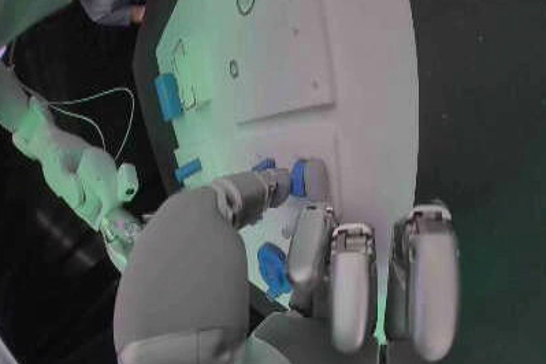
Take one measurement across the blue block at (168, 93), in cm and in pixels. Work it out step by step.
True span ≈ 5.7 cm
Endpoints: (163, 73), (174, 116)
Span in the image = sqrt((174 - 163)^2 + (116 - 73)^2) = 44 px
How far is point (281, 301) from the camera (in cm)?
27.5
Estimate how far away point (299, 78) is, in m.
0.110
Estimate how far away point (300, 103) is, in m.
0.117
